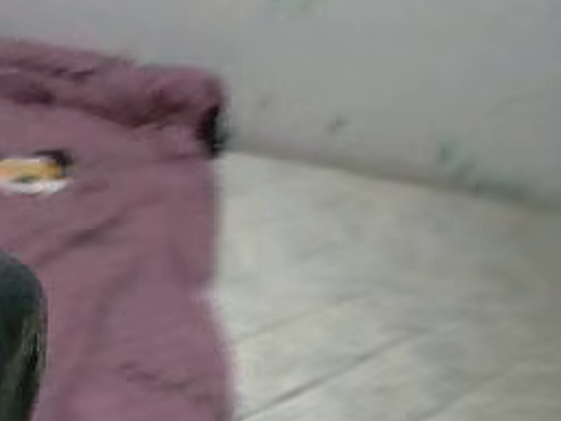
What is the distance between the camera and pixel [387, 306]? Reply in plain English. Pixel [387, 306] lies at roughly 0.985 m from the camera.
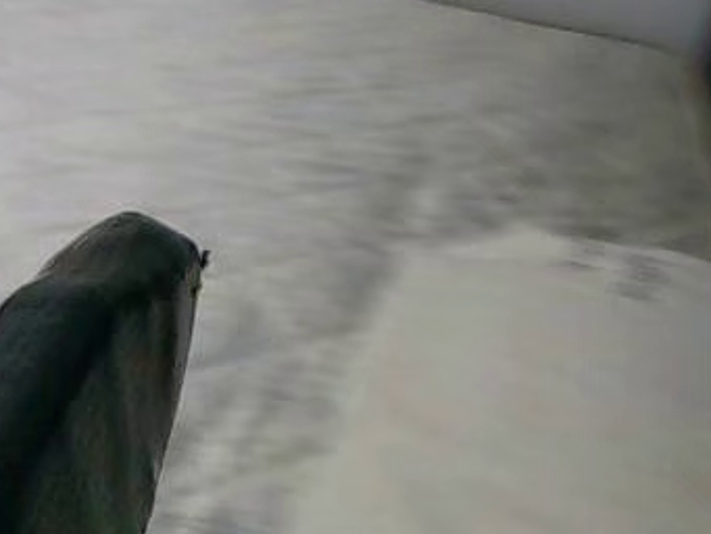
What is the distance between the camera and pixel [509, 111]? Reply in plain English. Pixel [509, 111] lies at roughly 0.978 m from the camera.
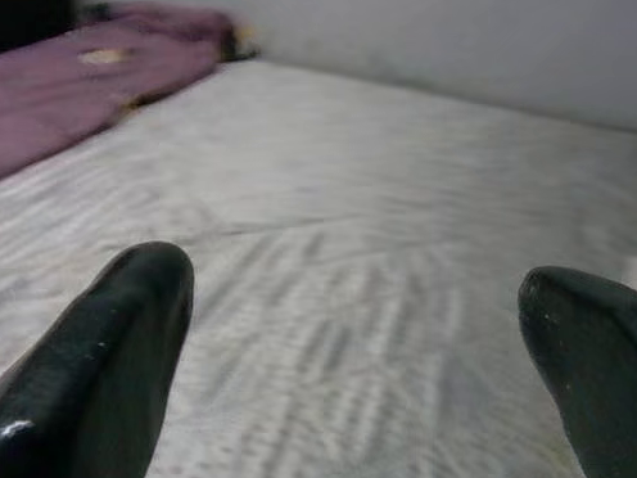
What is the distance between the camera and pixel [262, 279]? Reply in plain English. Pixel [262, 279] lies at roughly 0.656 m from the camera.
